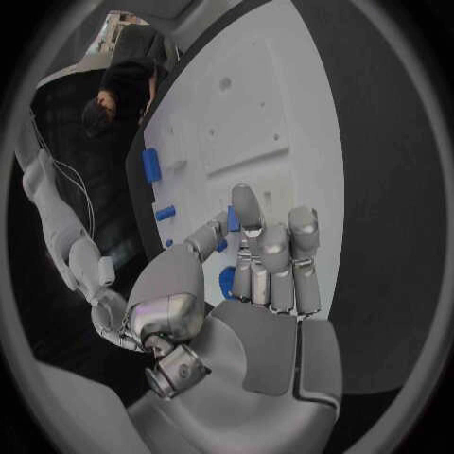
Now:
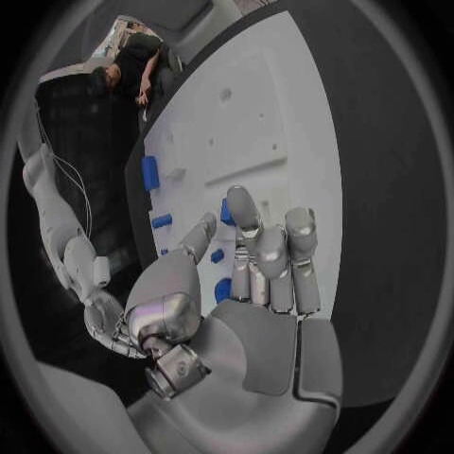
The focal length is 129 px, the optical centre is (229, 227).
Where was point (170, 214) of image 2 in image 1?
[173, 205]
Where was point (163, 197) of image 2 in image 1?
[165, 188]
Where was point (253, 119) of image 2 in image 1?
[253, 109]
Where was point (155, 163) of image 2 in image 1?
[156, 155]
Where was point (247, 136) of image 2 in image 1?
[248, 126]
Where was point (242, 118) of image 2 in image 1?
[243, 108]
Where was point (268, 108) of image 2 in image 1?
[269, 97]
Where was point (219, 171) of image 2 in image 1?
[221, 162]
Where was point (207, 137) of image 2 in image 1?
[208, 128]
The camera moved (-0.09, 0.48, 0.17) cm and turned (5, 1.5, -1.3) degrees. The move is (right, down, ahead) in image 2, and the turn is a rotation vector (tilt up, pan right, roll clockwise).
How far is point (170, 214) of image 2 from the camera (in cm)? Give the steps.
Match in image 1: (173, 205)
Lens distortion: small
With the camera's turn undone = (173, 205) rotated by (-5, -1.5, 1.3) degrees = (170, 215)
Parallax in y = 215 - 214 = 1 px, too small to triangulate
Estimated depth ≈ 23.0 cm
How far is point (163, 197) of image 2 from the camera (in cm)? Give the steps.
Match in image 1: (165, 188)
Lens distortion: too large to triangulate
Estimated depth ≈ 26.1 cm
